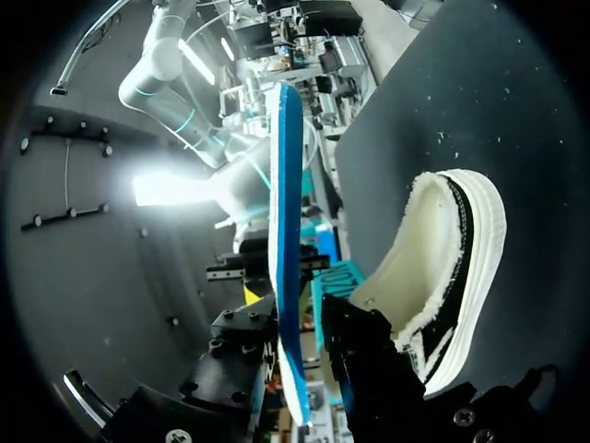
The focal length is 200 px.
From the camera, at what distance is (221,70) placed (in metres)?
3.594

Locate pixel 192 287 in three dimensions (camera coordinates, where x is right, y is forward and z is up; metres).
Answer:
(-1.920, 2.972, -1.085)

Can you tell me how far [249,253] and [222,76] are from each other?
5656mm

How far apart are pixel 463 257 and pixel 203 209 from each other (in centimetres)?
406.0

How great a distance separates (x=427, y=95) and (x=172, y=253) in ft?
10.935

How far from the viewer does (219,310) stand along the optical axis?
3644 millimetres

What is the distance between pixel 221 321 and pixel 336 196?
49.50 inches

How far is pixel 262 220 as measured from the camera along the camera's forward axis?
1.024 feet

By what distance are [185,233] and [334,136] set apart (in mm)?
2944

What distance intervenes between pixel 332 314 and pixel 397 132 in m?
0.227

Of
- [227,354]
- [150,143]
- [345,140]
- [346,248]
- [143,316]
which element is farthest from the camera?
[150,143]

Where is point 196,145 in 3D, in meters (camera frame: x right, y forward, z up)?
(-0.336, 0.532, 0.264)

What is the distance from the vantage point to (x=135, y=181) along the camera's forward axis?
4.377ft

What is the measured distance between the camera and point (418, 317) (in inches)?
3.67

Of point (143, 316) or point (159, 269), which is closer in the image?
point (143, 316)

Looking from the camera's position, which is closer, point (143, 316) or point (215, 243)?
point (143, 316)

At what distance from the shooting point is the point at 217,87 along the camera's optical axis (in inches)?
144.64

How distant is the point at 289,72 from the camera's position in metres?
1.545

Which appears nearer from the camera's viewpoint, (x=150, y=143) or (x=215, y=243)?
(x=150, y=143)

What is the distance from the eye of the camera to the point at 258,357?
0.062 meters

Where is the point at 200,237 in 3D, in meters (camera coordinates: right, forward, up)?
(-1.917, 3.411, -0.216)

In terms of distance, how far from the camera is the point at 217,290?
146.00 inches

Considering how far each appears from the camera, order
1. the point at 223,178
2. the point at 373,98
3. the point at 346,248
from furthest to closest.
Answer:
the point at 346,248
the point at 223,178
the point at 373,98
